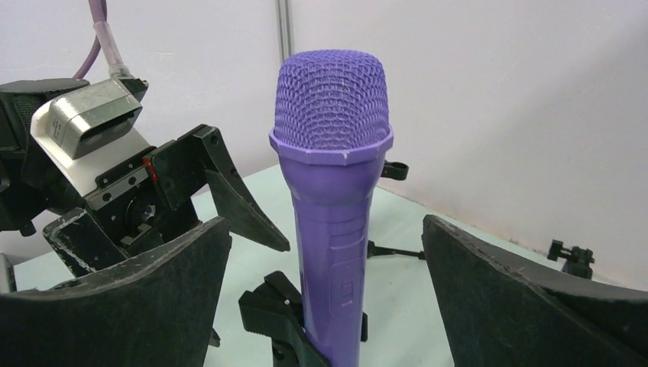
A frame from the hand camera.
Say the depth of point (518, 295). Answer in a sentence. As far as I can tell, point (518, 295) is 3.0 inches from the camera.
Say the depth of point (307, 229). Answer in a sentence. As far as I can tell, point (307, 229) is 5.6 inches from the camera.
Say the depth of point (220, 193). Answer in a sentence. As far as I can tell, point (220, 193) is 11.1 inches from the camera.
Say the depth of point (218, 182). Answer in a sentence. As far as I can tell, point (218, 182) is 10.9 inches from the camera.
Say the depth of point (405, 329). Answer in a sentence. As far as I can tell, point (405, 329) is 18.4 inches from the camera.
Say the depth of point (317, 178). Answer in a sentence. As far as I can tell, point (317, 178) is 4.7 inches from the camera.
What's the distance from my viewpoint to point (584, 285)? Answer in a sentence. The estimated depth of point (584, 285) from the camera is 2.8 inches.
